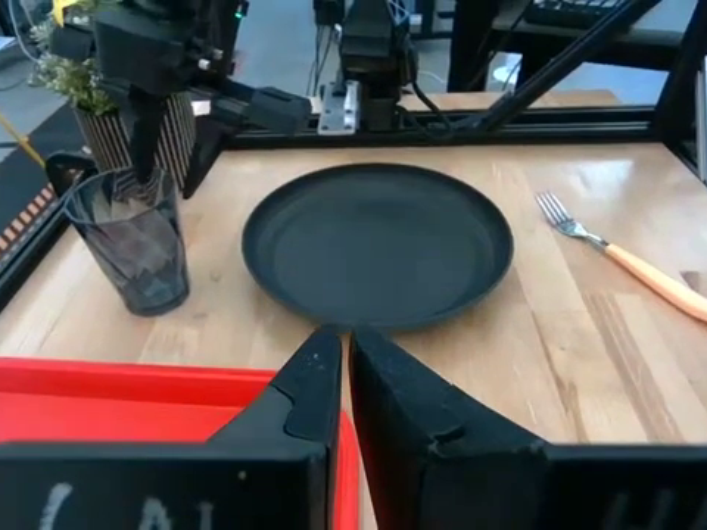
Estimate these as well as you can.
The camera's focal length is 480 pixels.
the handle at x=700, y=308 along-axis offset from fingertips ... 9.9 inches
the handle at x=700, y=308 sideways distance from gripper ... right by 12.1 inches
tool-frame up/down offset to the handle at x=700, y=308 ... down by 4.0 inches
